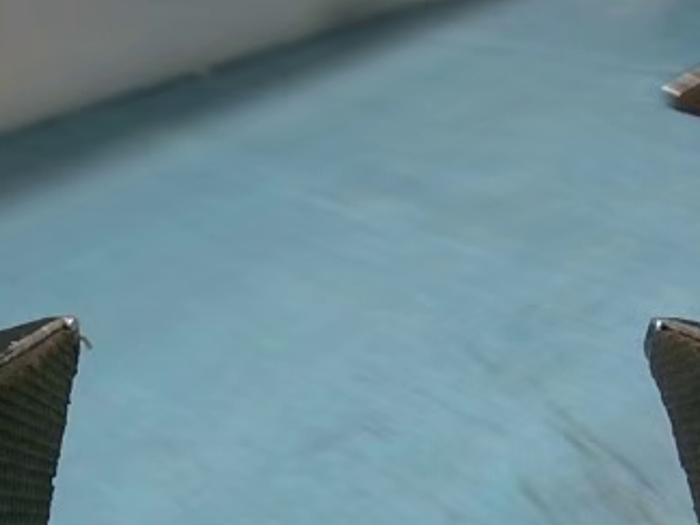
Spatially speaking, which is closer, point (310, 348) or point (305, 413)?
point (305, 413)

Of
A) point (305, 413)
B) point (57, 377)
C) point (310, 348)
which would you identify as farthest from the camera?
point (310, 348)

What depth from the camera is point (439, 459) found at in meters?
0.29

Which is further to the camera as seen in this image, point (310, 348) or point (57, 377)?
point (310, 348)

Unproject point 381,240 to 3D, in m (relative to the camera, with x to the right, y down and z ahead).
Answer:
(0.016, -0.011, 0.454)

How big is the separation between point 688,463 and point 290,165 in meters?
0.47

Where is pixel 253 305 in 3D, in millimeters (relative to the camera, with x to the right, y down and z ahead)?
(-46, 21, 403)

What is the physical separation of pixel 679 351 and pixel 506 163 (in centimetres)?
44.0

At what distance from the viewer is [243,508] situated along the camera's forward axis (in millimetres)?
279

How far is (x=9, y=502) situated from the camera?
0.08m

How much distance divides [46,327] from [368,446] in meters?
0.22

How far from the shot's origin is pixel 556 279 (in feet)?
1.32

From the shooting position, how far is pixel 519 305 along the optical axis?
1.255ft

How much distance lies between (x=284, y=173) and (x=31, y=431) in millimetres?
470

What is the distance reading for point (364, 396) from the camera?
0.33 m

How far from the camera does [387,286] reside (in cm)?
40.9

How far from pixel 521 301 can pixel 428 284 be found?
0.149 ft

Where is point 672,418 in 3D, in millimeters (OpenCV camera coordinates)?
(39, 19, 105)

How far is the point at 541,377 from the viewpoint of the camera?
333mm

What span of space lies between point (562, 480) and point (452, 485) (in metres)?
0.04

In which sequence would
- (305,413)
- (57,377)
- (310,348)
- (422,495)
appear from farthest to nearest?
(310,348) → (305,413) → (422,495) → (57,377)

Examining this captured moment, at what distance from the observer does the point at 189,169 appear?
571 millimetres
